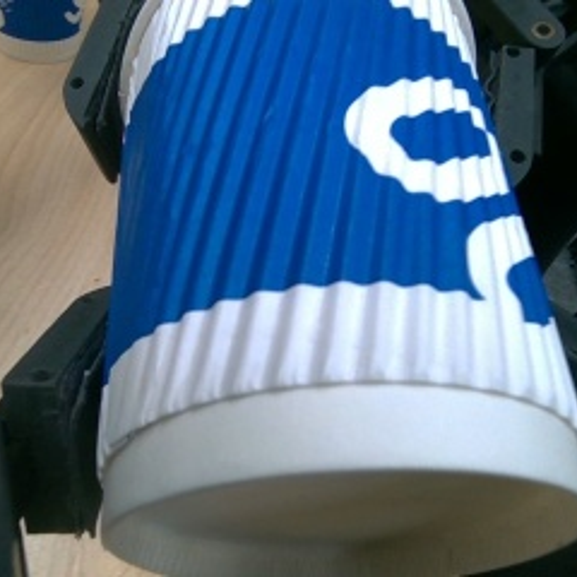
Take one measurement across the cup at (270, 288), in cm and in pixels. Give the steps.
True span ≈ 5.1 cm
Endpoints: (114, 288), (544, 288)
Span in pixels = 544 - 114 = 430 px
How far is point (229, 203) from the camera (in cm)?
5.7
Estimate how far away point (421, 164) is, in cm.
5.9
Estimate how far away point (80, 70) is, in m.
0.113
